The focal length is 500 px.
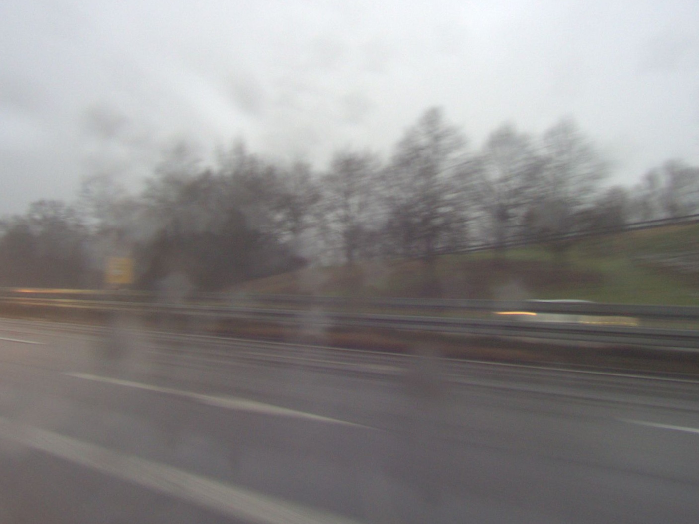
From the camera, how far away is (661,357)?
31.8 ft

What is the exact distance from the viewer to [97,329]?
54.7ft

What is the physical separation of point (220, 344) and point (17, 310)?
53.4 ft

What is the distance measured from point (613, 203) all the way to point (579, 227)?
2.71 meters

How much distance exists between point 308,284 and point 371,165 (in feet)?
58.9

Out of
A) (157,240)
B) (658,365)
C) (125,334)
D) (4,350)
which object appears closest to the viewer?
(658,365)

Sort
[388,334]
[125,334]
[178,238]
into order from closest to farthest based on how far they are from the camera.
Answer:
[388,334], [125,334], [178,238]

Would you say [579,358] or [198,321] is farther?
[198,321]

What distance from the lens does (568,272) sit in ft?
135

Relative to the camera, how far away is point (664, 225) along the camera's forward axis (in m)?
45.1

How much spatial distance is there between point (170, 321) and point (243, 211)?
29606 millimetres

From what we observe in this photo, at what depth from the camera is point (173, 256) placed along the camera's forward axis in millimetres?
49803

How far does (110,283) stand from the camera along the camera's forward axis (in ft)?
149

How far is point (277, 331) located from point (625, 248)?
135 feet

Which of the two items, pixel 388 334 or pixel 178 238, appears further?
pixel 178 238

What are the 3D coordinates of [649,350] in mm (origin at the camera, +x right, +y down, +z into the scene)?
(5862, 1691, 9795)

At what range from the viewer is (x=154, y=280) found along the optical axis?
58.1 metres

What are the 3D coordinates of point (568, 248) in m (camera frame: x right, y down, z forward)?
(16.10, -0.98, 36.71)

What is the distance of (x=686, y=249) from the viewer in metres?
37.7

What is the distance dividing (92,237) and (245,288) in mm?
18573

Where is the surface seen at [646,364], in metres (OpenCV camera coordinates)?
(5.47, 1.84, 9.24)

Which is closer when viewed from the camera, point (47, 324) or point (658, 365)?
point (658, 365)

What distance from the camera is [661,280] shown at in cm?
3544
